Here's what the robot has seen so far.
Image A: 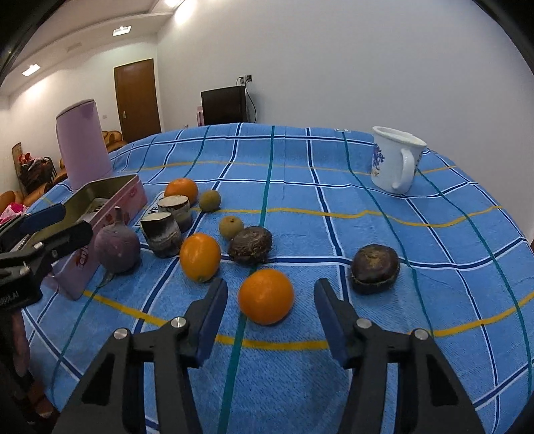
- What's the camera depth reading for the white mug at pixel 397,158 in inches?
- Roughly 10.1 in from the viewpoint.
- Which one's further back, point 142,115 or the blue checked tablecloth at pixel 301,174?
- That would be point 142,115.
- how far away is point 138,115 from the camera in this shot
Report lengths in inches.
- Estimated at 123.7 in.
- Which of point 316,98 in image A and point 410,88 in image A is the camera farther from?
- The farther one is point 316,98 in image A.
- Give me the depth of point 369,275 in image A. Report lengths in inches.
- It's 5.7 in away.
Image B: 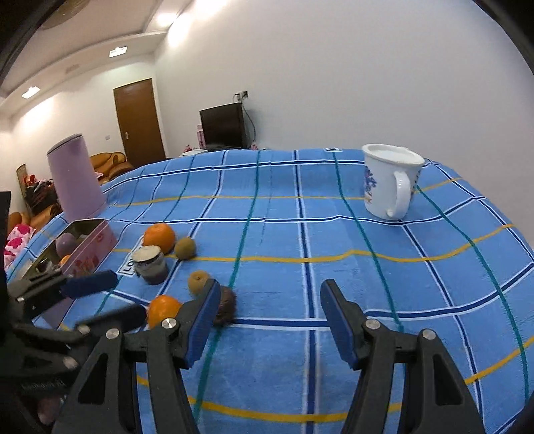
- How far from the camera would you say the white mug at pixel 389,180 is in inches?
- The white mug at pixel 389,180 sits about 9.3 in away.
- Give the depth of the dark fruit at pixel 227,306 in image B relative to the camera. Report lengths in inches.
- 6.1 in from the camera.
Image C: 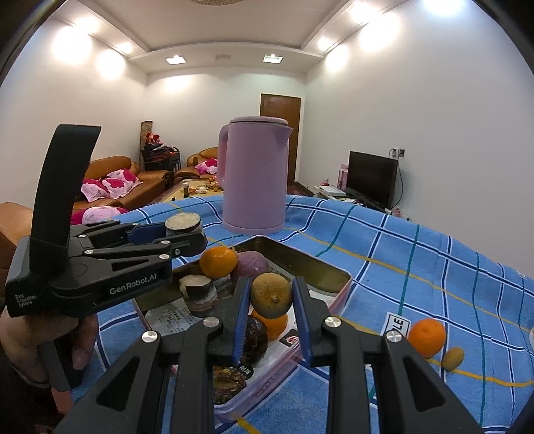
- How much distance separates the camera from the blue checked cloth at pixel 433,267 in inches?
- Its depth is about 11.1 in.
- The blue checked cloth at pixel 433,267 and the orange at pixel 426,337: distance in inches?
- About 7.9 in, straight-line.
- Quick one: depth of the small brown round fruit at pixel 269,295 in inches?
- Roughly 4.3 in.
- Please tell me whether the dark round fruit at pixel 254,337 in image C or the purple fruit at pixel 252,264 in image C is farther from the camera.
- The purple fruit is farther.
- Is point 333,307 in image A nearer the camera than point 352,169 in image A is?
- yes
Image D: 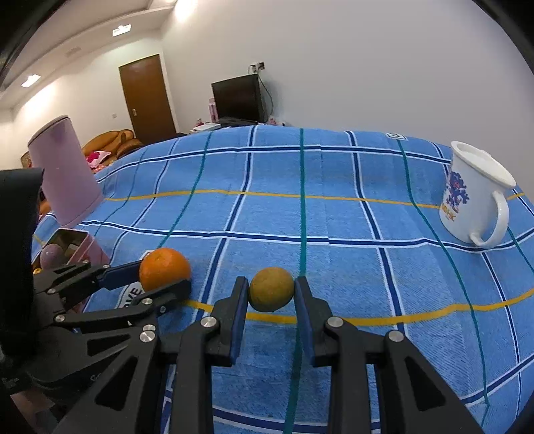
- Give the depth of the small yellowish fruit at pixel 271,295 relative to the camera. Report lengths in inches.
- I'd say 4.3 in.
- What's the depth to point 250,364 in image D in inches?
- It's about 4.5 in away.
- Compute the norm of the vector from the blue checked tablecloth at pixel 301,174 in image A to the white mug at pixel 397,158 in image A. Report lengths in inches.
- Estimated: 6.5 in.
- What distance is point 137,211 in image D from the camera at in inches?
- It's roughly 10.8 in from the lens.
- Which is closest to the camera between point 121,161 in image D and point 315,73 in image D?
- Point 121,161 in image D is nearer the lens.
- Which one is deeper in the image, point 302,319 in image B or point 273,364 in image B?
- point 302,319 in image B
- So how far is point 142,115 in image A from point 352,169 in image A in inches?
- ~182.0 in
